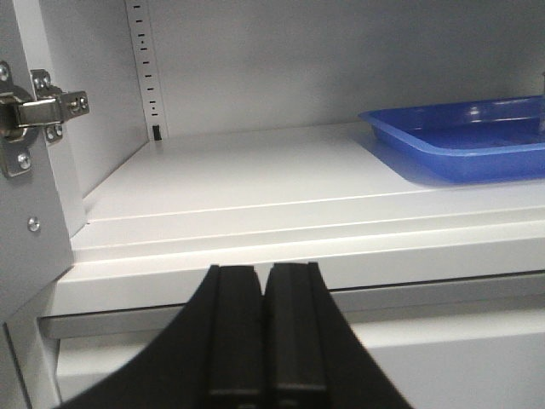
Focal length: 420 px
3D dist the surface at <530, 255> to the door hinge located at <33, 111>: 0.32 m
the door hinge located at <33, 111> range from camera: 0.24 m
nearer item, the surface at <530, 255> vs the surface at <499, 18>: The surface at <530, 255>
